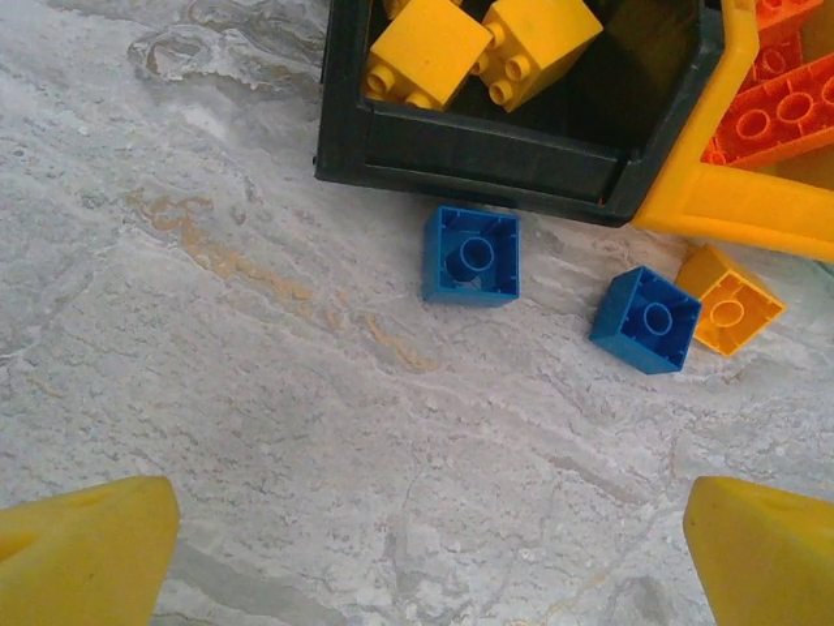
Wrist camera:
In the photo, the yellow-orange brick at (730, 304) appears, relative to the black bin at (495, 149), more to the right.
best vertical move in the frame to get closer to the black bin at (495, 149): up
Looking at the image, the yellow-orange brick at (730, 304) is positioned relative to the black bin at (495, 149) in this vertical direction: down.
